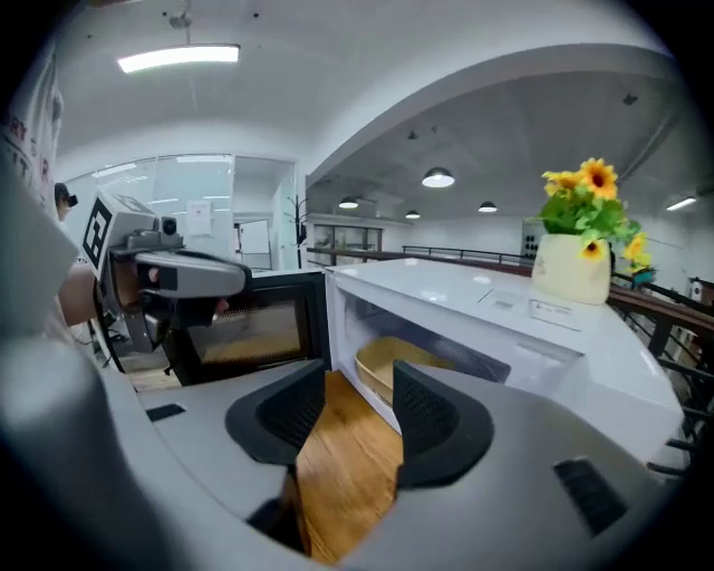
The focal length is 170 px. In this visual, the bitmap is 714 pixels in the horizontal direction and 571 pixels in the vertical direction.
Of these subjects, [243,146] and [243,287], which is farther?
[243,146]

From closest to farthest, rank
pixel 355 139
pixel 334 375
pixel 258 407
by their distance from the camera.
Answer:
pixel 258 407 → pixel 334 375 → pixel 355 139

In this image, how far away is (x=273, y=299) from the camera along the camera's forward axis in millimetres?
284

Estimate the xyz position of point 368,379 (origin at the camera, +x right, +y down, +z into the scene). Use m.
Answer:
(0.019, 0.167, 0.265)

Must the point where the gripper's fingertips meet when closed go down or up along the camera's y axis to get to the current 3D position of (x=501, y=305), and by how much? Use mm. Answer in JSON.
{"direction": "up", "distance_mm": 32}

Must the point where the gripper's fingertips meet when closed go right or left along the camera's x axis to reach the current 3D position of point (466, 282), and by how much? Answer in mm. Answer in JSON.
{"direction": "right", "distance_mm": 156}

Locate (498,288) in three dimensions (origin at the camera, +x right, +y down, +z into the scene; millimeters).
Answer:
(179, 8, 179)

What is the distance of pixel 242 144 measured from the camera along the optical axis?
5.696 ft

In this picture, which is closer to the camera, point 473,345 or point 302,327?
point 473,345

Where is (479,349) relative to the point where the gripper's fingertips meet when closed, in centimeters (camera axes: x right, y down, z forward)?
(10.5, 0.1, 0.7)

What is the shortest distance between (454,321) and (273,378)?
0.135 meters

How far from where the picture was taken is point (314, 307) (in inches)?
12.52

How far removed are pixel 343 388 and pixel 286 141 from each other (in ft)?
10.294

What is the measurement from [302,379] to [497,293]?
0.676 ft

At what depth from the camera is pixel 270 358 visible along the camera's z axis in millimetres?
317

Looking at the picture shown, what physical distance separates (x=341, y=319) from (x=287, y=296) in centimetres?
12.0

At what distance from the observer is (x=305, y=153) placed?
87.62 inches

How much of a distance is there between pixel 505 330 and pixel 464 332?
0.034m

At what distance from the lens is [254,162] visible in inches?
79.03

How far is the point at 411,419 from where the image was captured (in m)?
0.077

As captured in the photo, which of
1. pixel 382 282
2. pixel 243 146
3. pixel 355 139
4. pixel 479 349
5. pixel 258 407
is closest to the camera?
pixel 258 407

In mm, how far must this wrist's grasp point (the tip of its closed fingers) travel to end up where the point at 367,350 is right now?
237

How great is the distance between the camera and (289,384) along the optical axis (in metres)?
0.063

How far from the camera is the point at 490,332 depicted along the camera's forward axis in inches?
4.11

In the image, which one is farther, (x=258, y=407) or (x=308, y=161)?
(x=308, y=161)

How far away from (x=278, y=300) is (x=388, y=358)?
250mm

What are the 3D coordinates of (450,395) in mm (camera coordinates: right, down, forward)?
(37, 46, 55)
